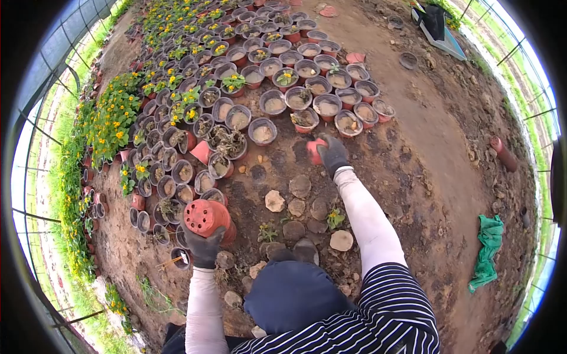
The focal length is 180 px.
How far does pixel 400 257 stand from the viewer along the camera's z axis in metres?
0.273

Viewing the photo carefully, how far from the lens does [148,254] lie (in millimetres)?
702

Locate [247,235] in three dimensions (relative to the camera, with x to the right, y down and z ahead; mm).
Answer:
(-146, 200, 650)

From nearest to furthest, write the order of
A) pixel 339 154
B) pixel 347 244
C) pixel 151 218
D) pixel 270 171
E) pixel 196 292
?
pixel 196 292
pixel 339 154
pixel 347 244
pixel 270 171
pixel 151 218

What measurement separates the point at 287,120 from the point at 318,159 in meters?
0.246

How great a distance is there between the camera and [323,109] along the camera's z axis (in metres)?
0.621

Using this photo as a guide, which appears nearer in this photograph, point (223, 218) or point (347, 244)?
point (223, 218)

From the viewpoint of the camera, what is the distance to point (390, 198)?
0.577m

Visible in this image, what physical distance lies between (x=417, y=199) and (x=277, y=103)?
0.679 meters

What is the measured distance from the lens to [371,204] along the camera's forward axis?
1.241 feet

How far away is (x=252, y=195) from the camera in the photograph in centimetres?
66.2

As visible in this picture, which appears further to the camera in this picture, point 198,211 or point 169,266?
point 169,266

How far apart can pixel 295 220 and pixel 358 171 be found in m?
0.287

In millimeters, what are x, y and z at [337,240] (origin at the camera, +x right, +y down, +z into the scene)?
(165, 192, 563)

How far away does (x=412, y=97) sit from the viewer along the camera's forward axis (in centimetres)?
64.0

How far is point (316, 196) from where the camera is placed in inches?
24.09

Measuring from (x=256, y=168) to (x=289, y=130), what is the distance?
19.0cm

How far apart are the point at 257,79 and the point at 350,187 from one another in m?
0.582

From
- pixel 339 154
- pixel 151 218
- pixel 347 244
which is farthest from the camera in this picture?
pixel 151 218

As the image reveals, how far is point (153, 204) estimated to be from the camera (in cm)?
72.5

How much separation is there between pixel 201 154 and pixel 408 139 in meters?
0.836

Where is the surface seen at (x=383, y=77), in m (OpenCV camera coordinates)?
(0.456, -0.490, 0.665)
